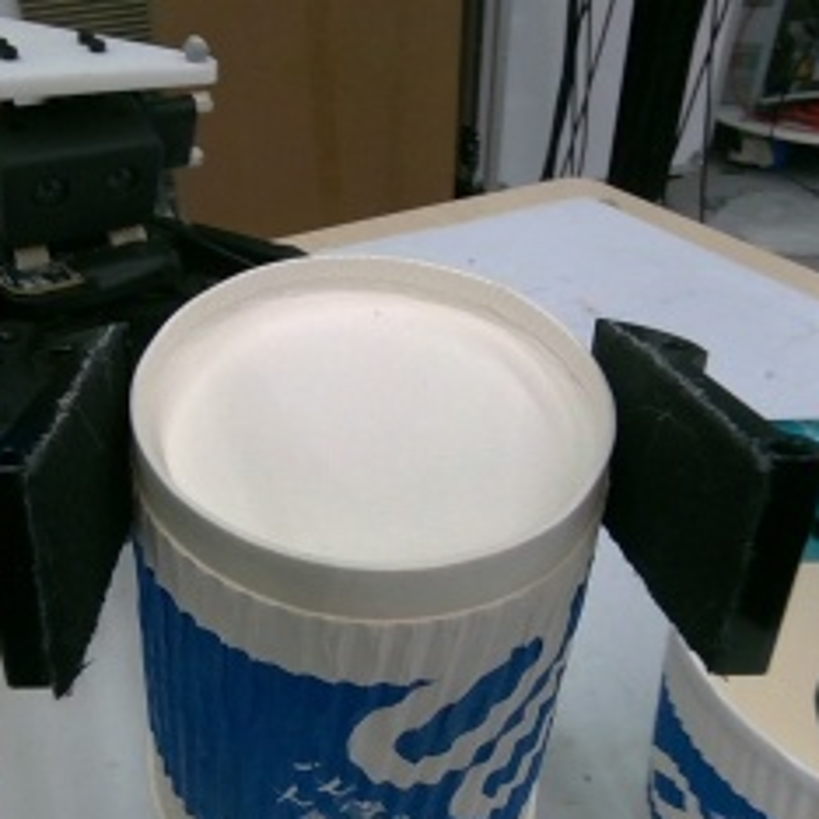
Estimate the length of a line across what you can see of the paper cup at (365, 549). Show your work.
Actual size ≈ 5.3 cm
Endpoints: (138, 549), (589, 549)
Apparent size = 589 - 138 = 451 px
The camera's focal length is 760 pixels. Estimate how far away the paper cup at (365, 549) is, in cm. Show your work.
Depth = focal length * actual size / apparent size = 760 * 5.3 / 451 = 8.9 cm
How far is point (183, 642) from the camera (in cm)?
9.1
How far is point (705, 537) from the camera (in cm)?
8.0
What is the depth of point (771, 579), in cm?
7.5
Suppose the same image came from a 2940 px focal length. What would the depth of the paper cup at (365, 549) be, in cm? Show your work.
Depth = focal length * actual size / apparent size = 2940 * 5.3 / 451 = 34.5 cm
